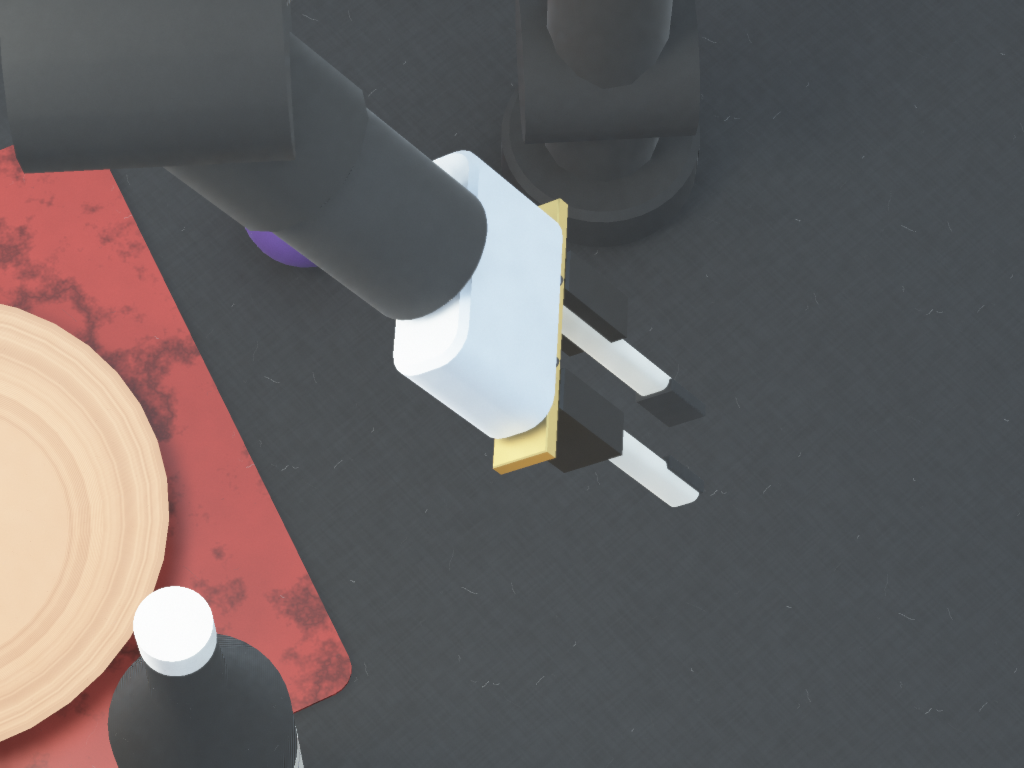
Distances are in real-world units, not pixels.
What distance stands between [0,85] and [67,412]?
0.660 feet

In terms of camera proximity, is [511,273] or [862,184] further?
[862,184]

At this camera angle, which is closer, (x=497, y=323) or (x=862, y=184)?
(x=497, y=323)

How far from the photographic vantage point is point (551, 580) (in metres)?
1.449

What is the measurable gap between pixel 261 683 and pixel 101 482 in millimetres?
278

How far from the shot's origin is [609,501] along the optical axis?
1.466 metres

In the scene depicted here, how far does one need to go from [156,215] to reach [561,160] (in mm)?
212

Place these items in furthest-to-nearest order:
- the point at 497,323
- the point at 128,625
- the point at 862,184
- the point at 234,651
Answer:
the point at 862,184 > the point at 128,625 > the point at 234,651 > the point at 497,323

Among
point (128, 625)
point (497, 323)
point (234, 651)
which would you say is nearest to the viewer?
point (497, 323)

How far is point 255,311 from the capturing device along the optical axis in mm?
1508

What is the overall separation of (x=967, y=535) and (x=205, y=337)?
1.292 ft

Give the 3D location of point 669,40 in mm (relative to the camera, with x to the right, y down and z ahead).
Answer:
(75, -164, 1414)

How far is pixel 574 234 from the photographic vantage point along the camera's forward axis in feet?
4.960

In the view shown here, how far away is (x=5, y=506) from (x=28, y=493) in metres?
0.013

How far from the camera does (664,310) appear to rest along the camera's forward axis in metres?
1.510

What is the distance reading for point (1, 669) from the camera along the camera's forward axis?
141.7 centimetres

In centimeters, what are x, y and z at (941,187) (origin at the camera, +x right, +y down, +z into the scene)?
(22.3, -10.2, 154.1)

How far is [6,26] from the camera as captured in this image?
882mm

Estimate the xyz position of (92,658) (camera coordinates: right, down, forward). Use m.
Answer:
(-0.199, 0.130, 1.406)

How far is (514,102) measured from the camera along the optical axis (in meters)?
1.520

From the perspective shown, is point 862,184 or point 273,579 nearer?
point 273,579

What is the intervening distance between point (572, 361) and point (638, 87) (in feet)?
0.512

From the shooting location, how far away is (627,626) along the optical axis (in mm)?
1439
